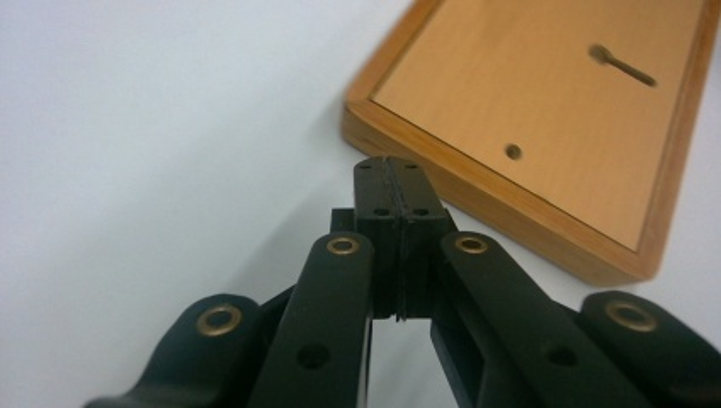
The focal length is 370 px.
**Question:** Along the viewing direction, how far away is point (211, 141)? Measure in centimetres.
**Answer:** 14.1 centimetres

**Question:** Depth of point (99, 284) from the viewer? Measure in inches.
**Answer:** 4.6 inches

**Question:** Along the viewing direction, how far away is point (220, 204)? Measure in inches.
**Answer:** 5.2 inches

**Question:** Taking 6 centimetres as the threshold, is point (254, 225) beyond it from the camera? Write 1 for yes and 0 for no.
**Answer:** 1

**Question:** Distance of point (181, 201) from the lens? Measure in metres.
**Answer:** 0.131 metres

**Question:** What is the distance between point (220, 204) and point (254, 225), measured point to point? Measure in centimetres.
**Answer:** 1.5 centimetres

